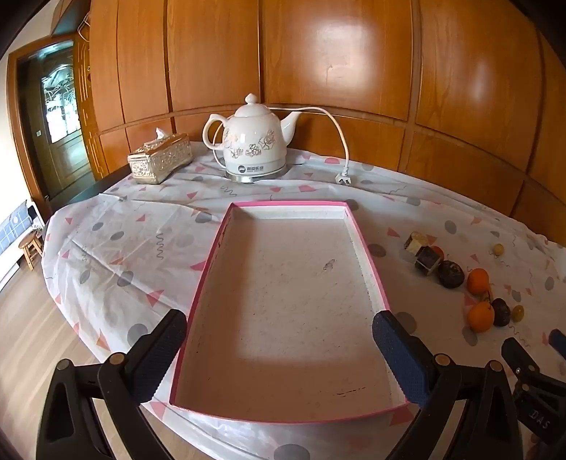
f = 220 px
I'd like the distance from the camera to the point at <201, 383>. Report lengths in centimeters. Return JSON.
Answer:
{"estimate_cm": 15.2}
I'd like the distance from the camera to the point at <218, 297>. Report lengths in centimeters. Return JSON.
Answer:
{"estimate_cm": 23.1}
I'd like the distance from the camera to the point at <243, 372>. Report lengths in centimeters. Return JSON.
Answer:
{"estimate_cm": 16.5}
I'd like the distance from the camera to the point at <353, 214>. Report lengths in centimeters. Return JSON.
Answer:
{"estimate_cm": 37.2}
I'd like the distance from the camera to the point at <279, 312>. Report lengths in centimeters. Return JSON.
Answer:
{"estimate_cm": 21.8}
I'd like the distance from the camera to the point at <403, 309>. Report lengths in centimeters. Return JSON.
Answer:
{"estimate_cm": 21.7}
